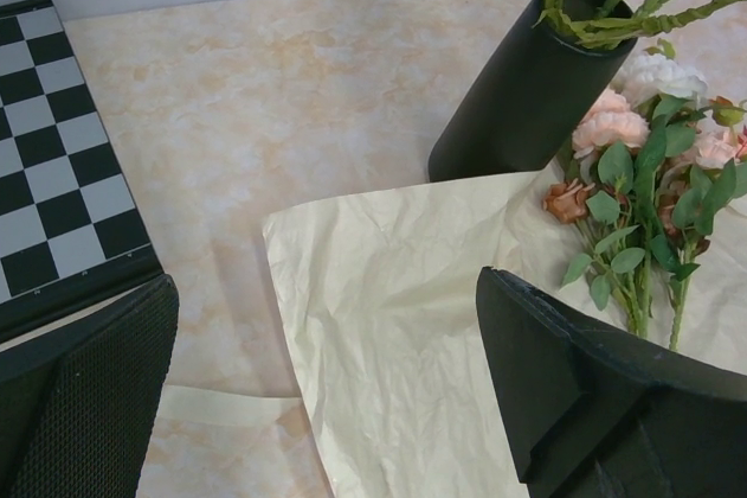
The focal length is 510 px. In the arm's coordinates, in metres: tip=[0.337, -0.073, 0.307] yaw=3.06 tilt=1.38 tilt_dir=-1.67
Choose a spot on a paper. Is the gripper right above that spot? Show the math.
Paper: at (379, 255)
Going straight down, the gripper lands at: (297, 422)
Error right in the image ~ 0.057 m
Error up in the image ~ 0.113 m
Image right, in the arm's axes = (cos(yaw), sin(yaw)) = (cos(3.06), sin(3.06)) = (-0.997, 0.082)
Image up, in the arm's axes = (-sin(yaw), cos(yaw)) = (-0.082, -0.997)
Move = error right * image right + error up * image up = 0.057 * (-0.997, 0.082) + 0.113 * (-0.082, -0.997) = (-0.066, -0.108) m
Target = tip + move = (0.337, -0.073) + (-0.066, -0.108) = (0.271, -0.181) m
Length of the move = sqrt((-0.066)**2 + (-0.108)**2) = 0.127 m
Lined up (within 0.02 m)? 0.127 >= 0.02, so no
